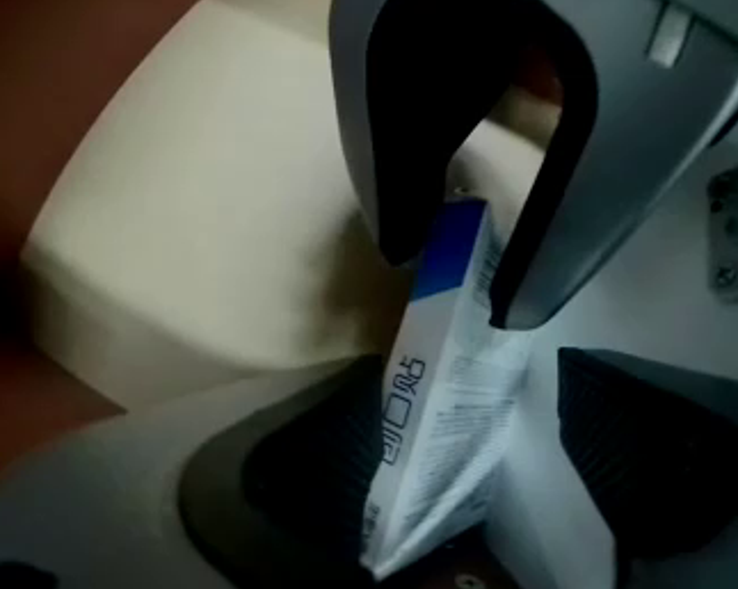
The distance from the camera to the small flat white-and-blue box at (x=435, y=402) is 5 inches.
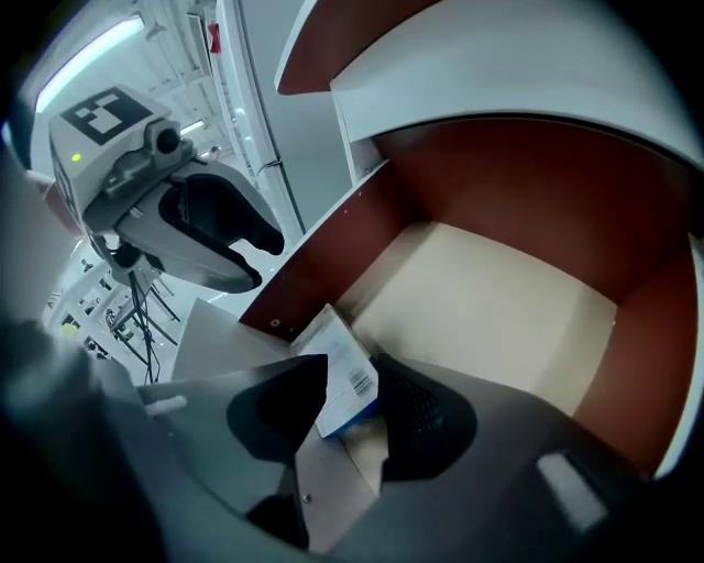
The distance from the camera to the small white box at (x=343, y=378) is 6 inches.
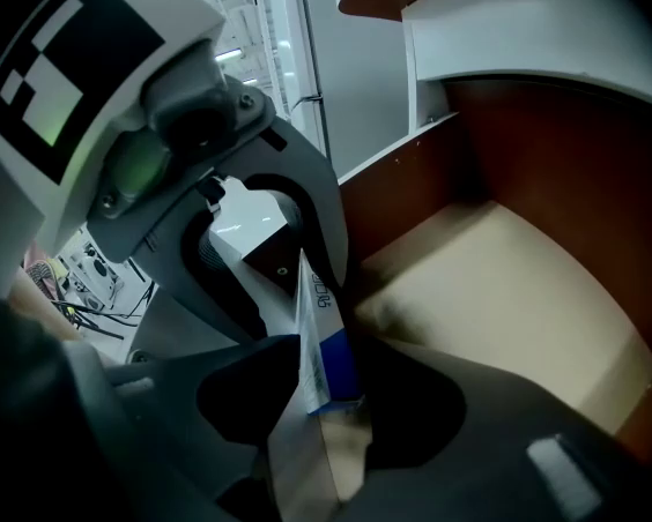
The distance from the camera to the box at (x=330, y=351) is 4 inches.
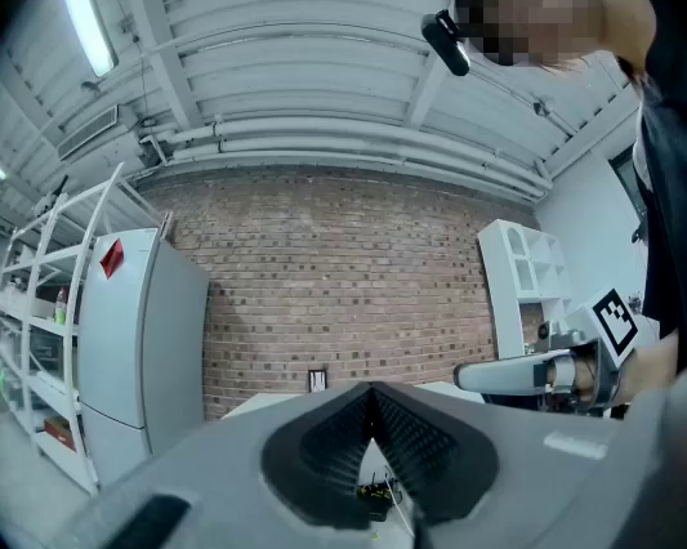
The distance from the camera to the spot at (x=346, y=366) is 45 inches.
